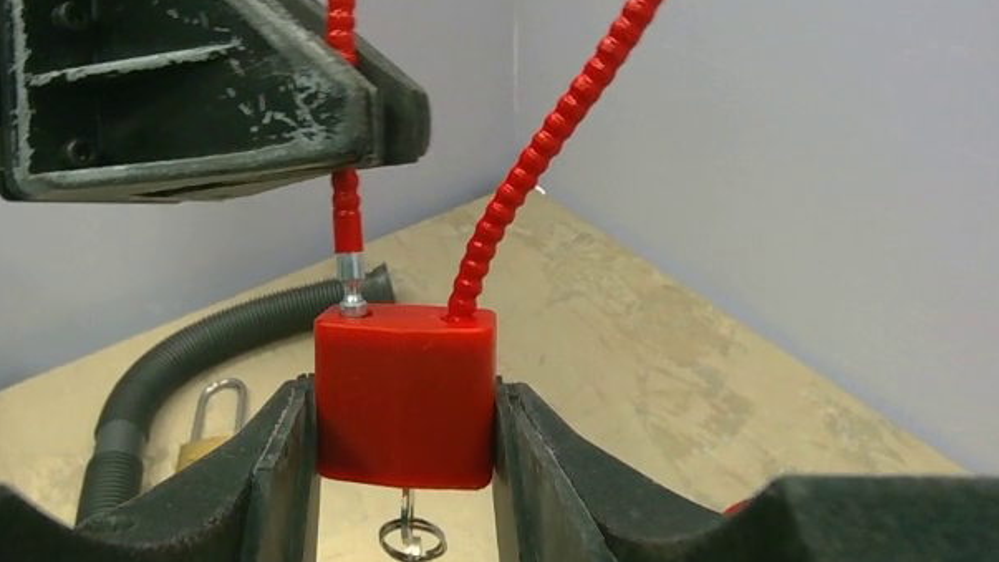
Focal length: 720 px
the red lock seen at (405, 365) distance from lens:
5in
